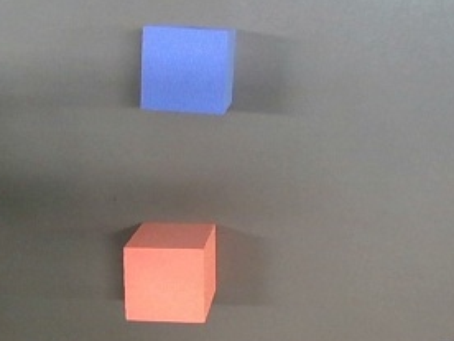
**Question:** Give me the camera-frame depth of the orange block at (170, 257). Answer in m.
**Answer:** Roughly 0.483 m

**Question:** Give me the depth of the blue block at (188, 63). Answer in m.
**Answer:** Roughly 0.450 m

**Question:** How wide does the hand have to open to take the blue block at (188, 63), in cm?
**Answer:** Roughly 6.4 cm

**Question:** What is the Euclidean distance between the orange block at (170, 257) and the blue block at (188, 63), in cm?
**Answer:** Roughly 14.9 cm

